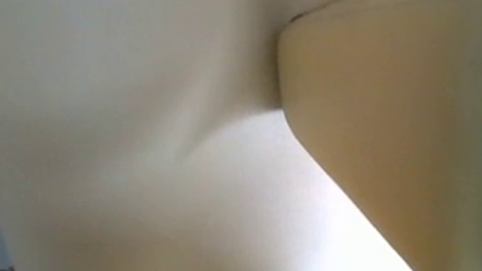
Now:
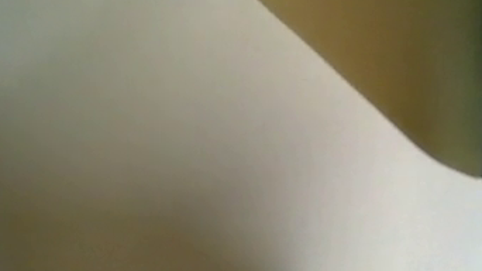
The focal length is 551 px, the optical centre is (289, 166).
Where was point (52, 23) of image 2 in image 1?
[145, 178]
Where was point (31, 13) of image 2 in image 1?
[129, 172]
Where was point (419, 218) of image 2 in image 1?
out of view
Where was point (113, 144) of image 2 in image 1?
[186, 269]
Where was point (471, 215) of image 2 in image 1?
out of view
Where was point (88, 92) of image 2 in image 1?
[168, 229]
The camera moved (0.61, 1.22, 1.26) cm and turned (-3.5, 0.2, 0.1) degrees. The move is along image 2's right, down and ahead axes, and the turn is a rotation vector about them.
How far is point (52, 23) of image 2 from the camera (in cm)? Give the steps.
In image 1: (145, 178)
Lens distortion: small
With the camera's turn undone = (145, 178) rotated by (3.5, -0.2, -0.1) degrees = (143, 145)
Disparity in y = 145 − 23 = 122 px
Pixels from centre = 145 − 166 = -21 px
Depth = (focal length × move down − pixels from centre × move ahead) / disparity = (551 × 1.22 − (-21) × 1.26) / 122 = (672.22 − (-26.46)) / 122 = 698.68 / 122 = 5.7 cm
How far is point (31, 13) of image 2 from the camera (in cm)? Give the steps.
In image 1: (129, 172)
Lens distortion: small
With the camera's turn undone = (129, 172) rotated by (3.5, -0.2, -0.1) degrees = (127, 139)
Disparity in y = 139 − 13 = 126 px
Pixels from centre = 139 − 166 = -27 px
Depth = (focal length × move down − pixels from centre × move ahead) / disparity = (551 × 1.22 − (-27) × 1.26) / 126 = (672.22 − (-34.02)) / 126 = 706.24 / 126 = 5.6 cm
